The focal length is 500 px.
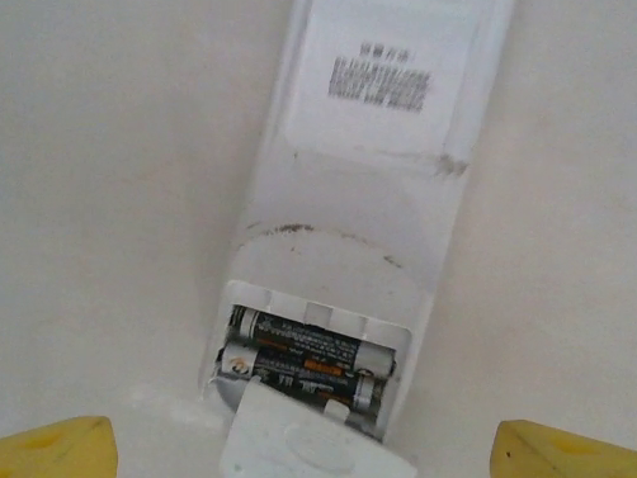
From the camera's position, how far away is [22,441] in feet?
0.250

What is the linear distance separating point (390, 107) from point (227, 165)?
0.051 metres

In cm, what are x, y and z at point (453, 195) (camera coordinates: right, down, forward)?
(3.3, -1.1, 12.6)

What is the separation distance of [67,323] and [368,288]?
3.94 inches

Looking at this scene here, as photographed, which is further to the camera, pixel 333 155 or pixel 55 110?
pixel 55 110

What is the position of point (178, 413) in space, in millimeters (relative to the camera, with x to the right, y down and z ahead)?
(-44, 55, 152)

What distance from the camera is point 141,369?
0.503 feet

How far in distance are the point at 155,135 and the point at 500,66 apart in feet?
0.329

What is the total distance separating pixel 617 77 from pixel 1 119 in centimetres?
18.2

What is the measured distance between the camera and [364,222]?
126mm

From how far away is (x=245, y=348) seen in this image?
0.132m

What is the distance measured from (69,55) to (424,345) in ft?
0.459

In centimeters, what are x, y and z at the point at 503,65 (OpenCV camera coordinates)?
(4.9, -4.7, 13.8)

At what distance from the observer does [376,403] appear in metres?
0.128

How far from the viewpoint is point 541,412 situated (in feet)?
0.451

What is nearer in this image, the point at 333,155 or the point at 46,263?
the point at 333,155

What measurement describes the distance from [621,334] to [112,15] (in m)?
0.173

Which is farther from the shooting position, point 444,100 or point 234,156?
point 234,156

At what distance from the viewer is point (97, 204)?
15.4 cm

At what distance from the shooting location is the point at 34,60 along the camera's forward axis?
6.16 inches

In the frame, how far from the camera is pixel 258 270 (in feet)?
0.429
